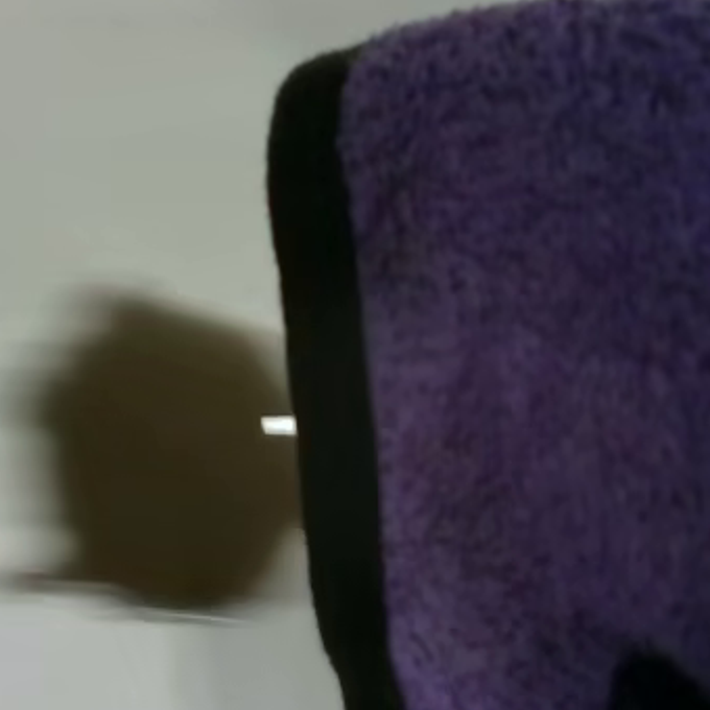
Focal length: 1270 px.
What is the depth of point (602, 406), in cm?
10.7
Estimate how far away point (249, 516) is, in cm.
19.9
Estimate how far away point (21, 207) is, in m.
0.198
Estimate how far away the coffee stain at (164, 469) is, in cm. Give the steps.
Real span ≈ 4.9 cm
Edges: (145, 299), (181, 608)
Span in pixels = √((181 − 145)² + (608 − 299)²) = 311 px
Distance = focal length × real span / span in pixels = 1270 × 4.9 / 311 = 20.0 cm
